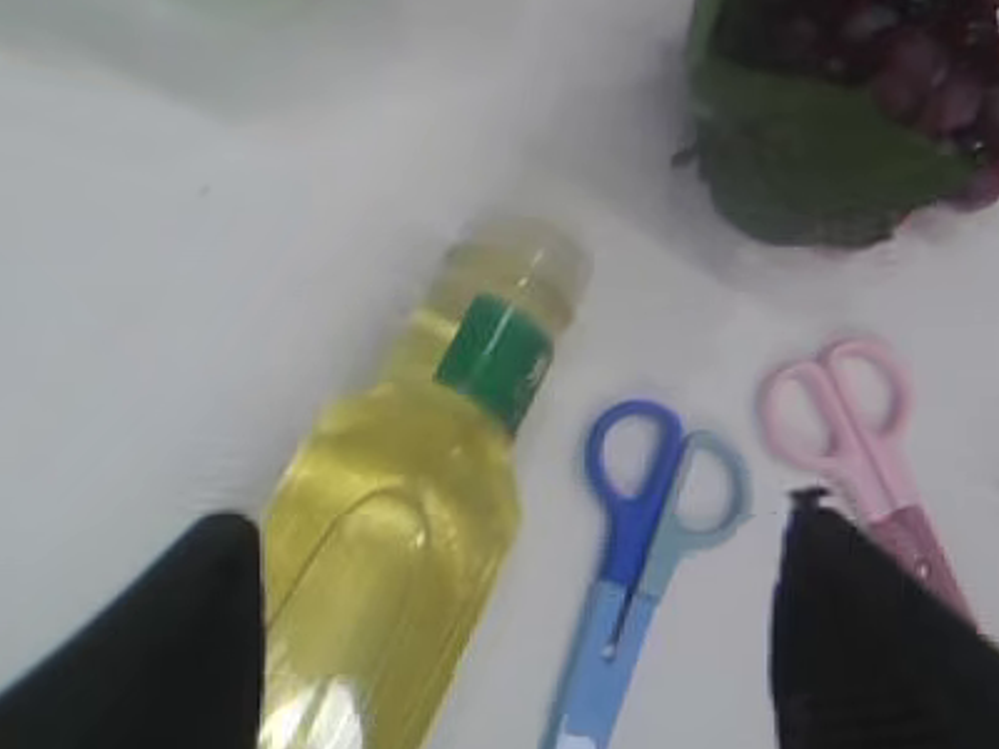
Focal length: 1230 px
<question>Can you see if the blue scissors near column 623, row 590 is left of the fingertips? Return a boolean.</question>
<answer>false</answer>
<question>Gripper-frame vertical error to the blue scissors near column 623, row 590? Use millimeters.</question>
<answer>The up/down offset of the blue scissors near column 623, row 590 from the tool axis, in the gripper frame, is 136 mm down.</answer>
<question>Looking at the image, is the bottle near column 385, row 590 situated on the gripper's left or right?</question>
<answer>That's left.</answer>
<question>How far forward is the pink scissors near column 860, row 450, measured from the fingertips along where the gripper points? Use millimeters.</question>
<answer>That'd be 234 mm.</answer>
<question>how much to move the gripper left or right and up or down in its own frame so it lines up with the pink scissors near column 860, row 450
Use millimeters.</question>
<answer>Go 108 mm to the right and 114 mm down.</answer>
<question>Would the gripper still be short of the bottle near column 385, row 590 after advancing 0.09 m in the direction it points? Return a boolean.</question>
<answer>true</answer>
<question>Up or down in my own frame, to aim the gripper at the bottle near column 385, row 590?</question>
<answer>In the gripper's frame, the vertical direction toward the bottle near column 385, row 590 is down.</answer>
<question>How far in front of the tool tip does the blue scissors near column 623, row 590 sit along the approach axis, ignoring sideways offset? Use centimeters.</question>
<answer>The blue scissors near column 623, row 590 is 19.2 cm ahead.</answer>
